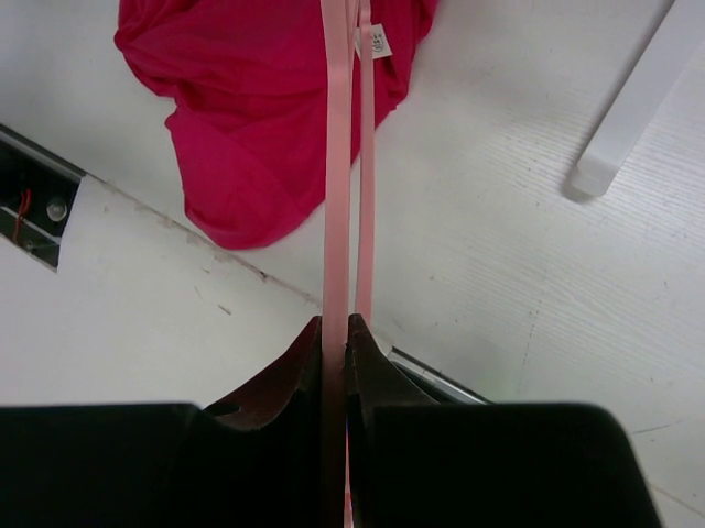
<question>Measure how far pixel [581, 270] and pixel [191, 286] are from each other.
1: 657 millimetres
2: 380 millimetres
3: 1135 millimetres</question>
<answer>2</answer>
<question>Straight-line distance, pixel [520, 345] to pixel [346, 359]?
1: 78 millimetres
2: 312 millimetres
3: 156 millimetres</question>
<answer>2</answer>
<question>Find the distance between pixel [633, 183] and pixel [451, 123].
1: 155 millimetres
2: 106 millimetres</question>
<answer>1</answer>
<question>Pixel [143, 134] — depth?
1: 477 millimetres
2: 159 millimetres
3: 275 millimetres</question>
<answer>1</answer>
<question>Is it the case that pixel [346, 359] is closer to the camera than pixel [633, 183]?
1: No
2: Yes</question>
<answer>2</answer>
